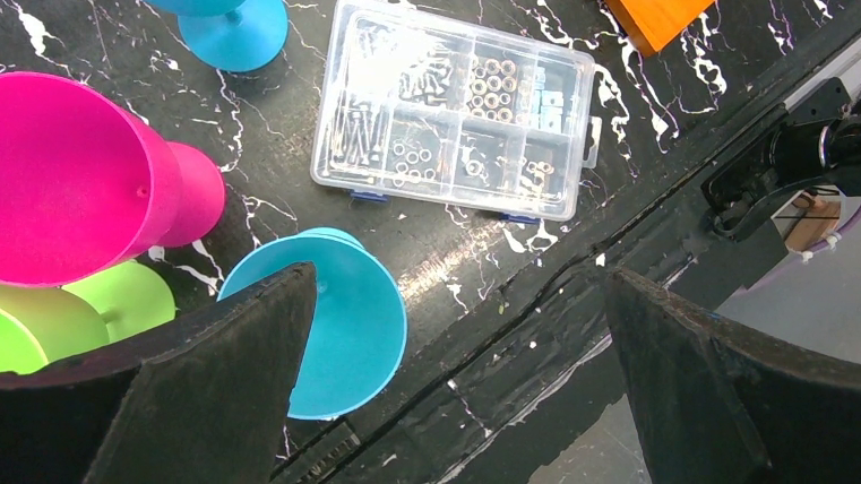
To get the blue cup at (360, 325) onto the pink cup at (110, 190), is the required image direction down or up?
up
With respect to the picture, does the pink cup at (110, 190) head down or up to reach the green cup at (50, 326)?
down
which way must the green cup at (50, 326) travel sideways to end up centred in the photo?
right
